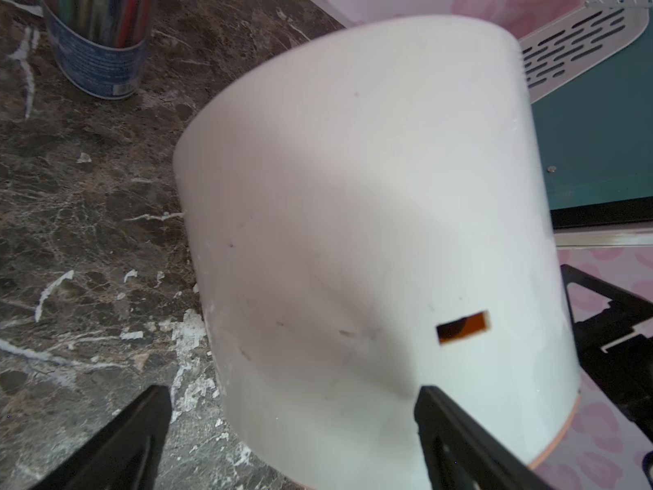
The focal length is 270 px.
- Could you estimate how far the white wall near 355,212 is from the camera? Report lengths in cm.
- 10 cm.
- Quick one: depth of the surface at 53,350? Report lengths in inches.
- 8 in.
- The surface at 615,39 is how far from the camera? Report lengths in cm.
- 35 cm.
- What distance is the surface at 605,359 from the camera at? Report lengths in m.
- 0.25 m.
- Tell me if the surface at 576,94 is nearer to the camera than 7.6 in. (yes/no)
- No.
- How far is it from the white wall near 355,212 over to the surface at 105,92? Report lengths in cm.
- 26 cm.
